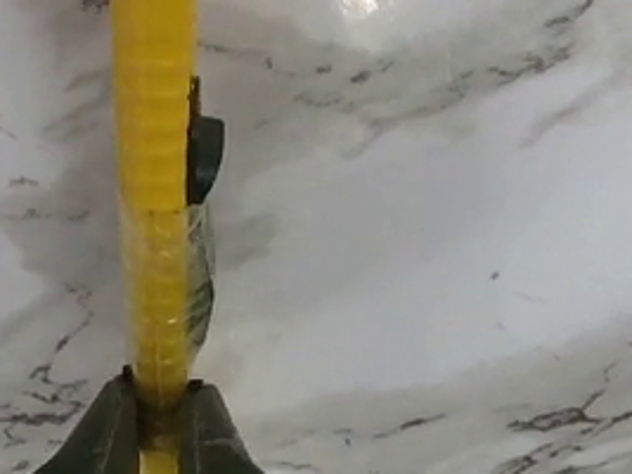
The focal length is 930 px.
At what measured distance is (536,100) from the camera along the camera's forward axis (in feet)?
0.477

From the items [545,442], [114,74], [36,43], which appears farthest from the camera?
[545,442]

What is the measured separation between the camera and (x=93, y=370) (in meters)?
0.165

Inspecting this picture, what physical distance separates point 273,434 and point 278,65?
0.074 meters

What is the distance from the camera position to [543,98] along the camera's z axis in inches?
5.73

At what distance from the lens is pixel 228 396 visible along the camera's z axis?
171mm

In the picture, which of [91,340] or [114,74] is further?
[91,340]

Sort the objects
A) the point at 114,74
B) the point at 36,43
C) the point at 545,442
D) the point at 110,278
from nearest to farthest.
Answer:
1. the point at 114,74
2. the point at 36,43
3. the point at 110,278
4. the point at 545,442

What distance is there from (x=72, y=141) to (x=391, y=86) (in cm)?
4.9

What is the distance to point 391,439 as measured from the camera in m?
0.179

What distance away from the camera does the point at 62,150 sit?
0.142m

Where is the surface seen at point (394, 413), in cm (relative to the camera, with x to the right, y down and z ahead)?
(1.4, 3.3, 17.6)

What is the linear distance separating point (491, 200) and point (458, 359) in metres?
0.032

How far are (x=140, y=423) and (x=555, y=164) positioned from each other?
7.7 cm

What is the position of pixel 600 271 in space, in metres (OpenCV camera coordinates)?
(0.047, 0.006, 0.163)

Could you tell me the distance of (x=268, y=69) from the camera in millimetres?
139

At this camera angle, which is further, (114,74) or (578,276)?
(578,276)

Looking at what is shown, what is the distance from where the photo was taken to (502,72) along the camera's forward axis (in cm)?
14.3

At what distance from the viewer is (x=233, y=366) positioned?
0.167 m

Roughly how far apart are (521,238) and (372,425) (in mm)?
46

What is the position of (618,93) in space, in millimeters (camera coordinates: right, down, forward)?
(45, -21, 146)

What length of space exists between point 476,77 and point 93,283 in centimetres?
7.0

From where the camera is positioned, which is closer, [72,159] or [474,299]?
[72,159]
